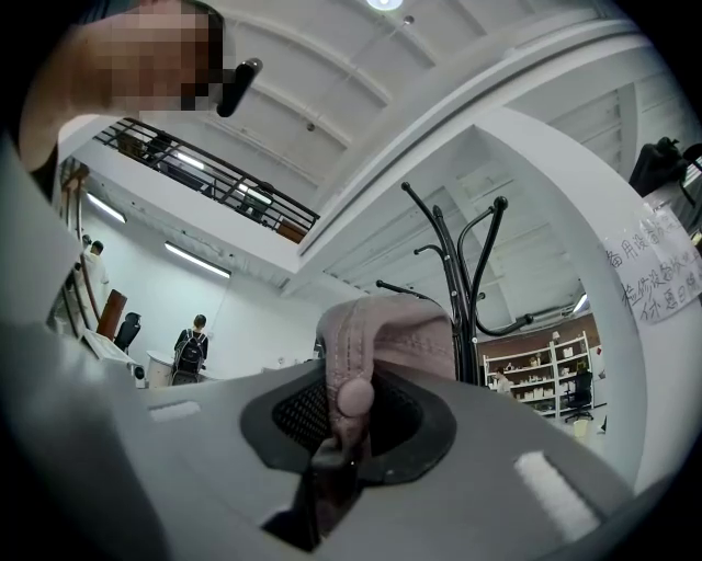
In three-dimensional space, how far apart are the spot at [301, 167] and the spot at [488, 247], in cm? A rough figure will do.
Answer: Around 492 cm
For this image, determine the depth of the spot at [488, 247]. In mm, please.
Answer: Around 227 mm
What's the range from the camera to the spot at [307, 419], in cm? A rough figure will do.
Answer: Around 7 cm
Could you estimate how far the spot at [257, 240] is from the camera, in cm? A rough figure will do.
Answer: Around 201 cm
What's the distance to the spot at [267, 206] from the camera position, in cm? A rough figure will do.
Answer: Around 244 cm
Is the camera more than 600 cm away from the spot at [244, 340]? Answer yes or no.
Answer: No
